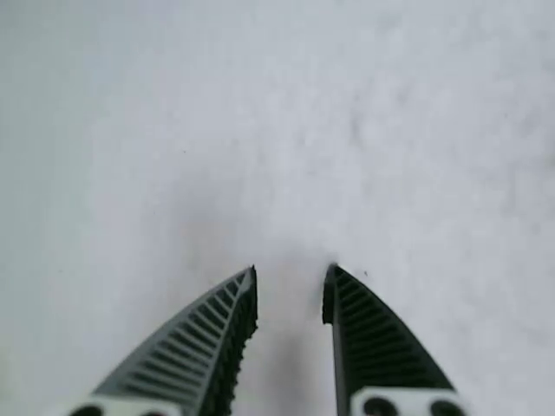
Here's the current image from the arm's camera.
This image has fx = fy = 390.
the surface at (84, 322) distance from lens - 18.4 cm
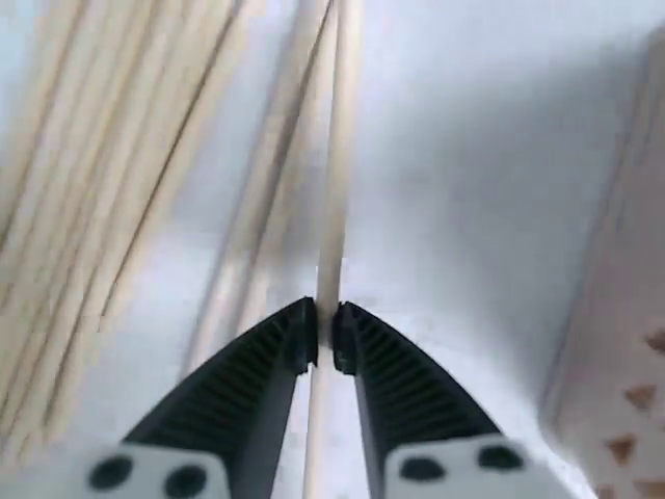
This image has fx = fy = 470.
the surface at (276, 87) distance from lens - 14.0 cm
